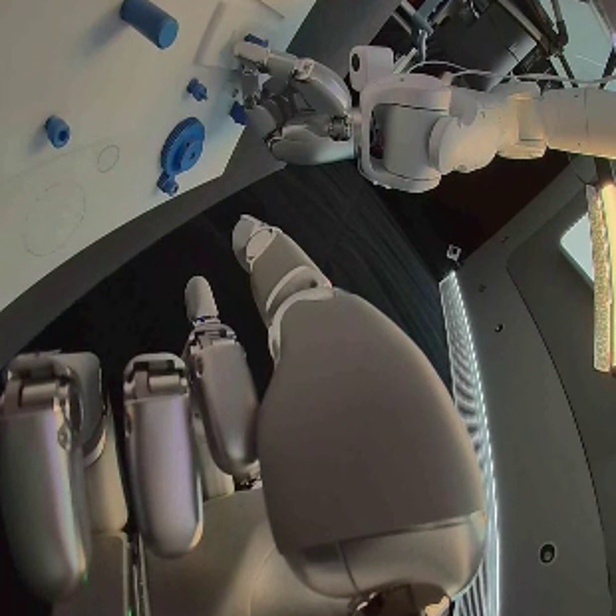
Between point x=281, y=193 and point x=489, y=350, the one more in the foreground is point x=281, y=193.
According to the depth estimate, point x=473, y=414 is 1.56m from the camera.
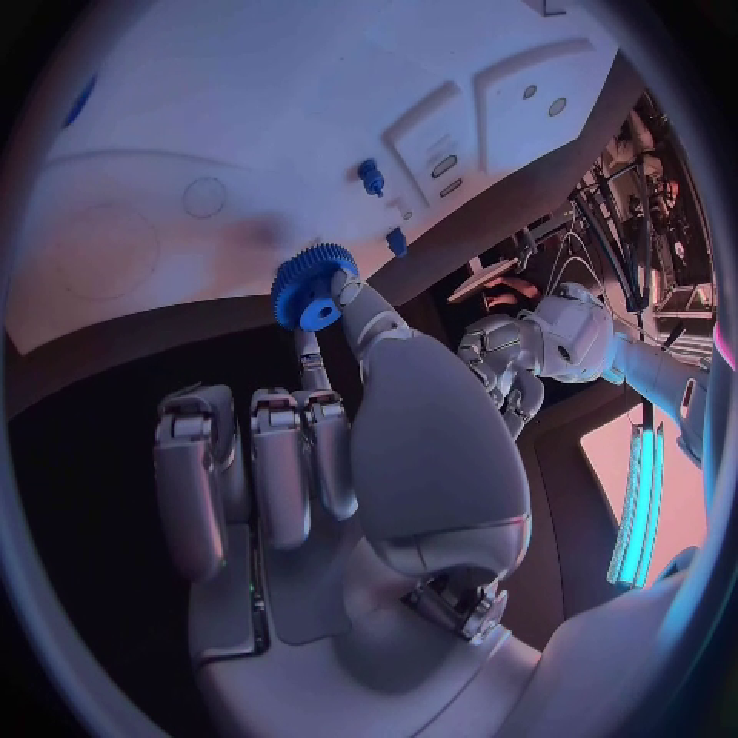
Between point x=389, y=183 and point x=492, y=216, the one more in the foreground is point x=389, y=183.
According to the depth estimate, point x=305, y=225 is 0.14m from the camera.
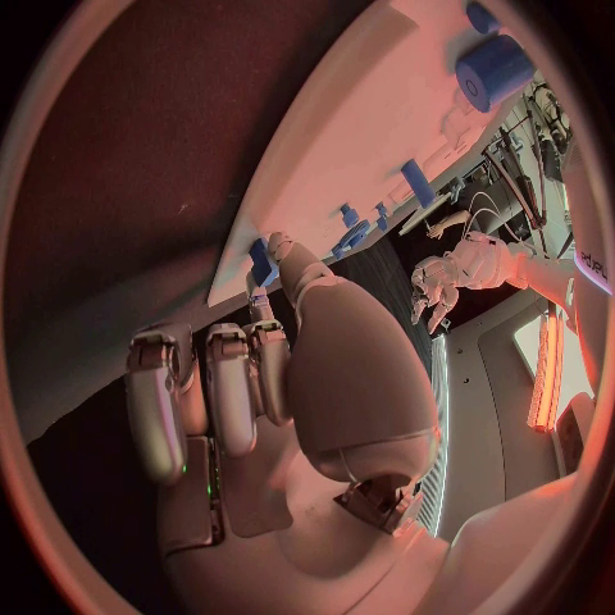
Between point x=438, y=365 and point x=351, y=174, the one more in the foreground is point x=351, y=174.
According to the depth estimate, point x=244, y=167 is 0.07m from the camera.
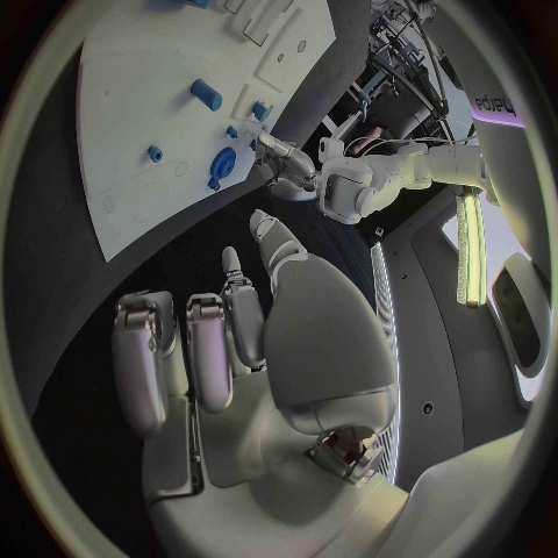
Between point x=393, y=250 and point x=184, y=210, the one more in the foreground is point x=184, y=210.
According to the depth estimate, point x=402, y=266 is 1.76m from the camera.
